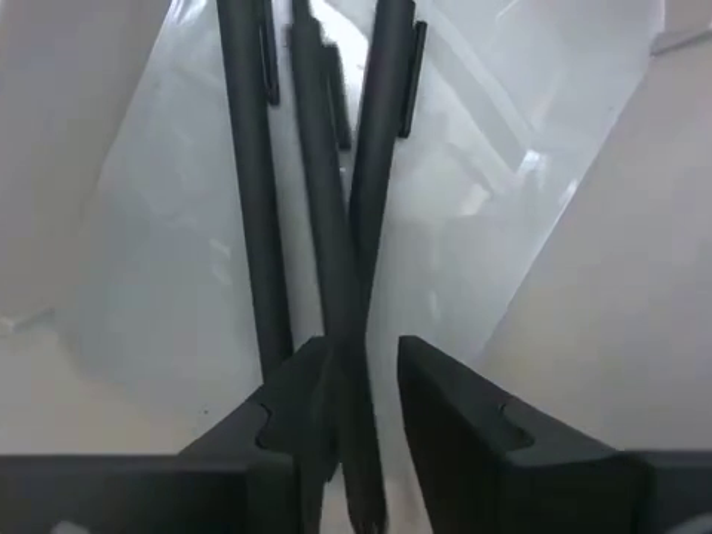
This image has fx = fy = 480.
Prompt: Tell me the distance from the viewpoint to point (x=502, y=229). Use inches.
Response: 5.7 inches

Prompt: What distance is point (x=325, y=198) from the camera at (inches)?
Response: 4.6 inches

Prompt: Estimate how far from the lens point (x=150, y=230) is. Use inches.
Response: 5.4 inches

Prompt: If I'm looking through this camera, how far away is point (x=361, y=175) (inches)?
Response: 4.8 inches

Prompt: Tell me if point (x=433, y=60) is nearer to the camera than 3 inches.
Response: Nope

